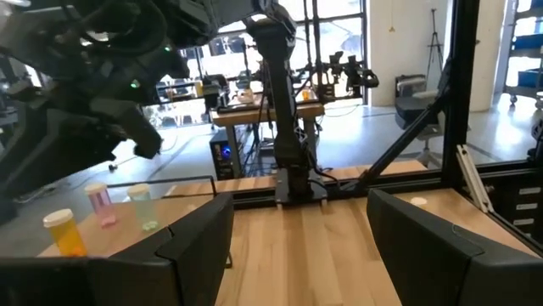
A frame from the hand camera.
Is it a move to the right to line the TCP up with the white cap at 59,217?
No

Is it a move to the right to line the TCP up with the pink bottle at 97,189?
No

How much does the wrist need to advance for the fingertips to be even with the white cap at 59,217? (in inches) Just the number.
6.6

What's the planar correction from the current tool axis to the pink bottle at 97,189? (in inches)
left: 10.1, then down: 4.6

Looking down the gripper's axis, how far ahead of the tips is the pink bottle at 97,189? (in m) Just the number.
0.240

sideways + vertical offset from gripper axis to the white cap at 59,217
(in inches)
left: 10.0, then down: 4.5

